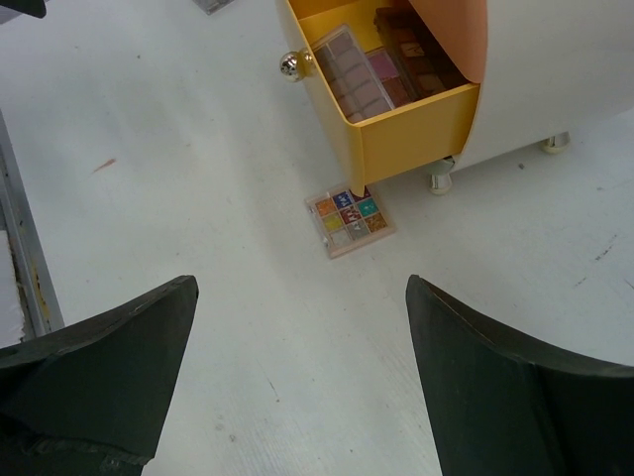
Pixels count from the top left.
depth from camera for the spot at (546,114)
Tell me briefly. The z-distance from the camera to the spot at (546,114) is 0.287 m.
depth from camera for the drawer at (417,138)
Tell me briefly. The z-distance from the camera to the drawer at (417,138) is 0.259 m.
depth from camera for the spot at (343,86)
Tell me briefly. The z-distance from the camera to the spot at (343,86) is 0.321 m.
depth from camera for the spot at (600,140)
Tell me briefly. The z-distance from the camera to the spot at (600,140) is 0.392 m.
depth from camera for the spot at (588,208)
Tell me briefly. The z-distance from the camera to the spot at (588,208) is 0.364 m.
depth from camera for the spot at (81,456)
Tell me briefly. The z-distance from the camera to the spot at (81,456) is 0.080 m.
